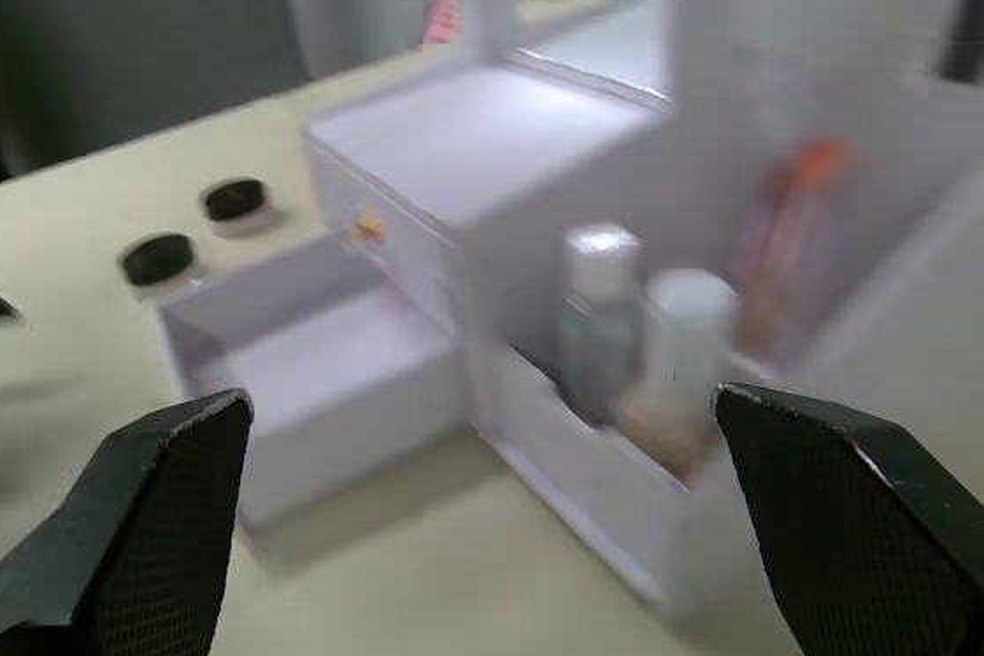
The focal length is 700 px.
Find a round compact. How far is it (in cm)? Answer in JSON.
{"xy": [237, 207], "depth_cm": 53.5}
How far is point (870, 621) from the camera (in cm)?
6.9
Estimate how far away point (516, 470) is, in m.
0.312
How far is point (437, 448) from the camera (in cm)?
33.8
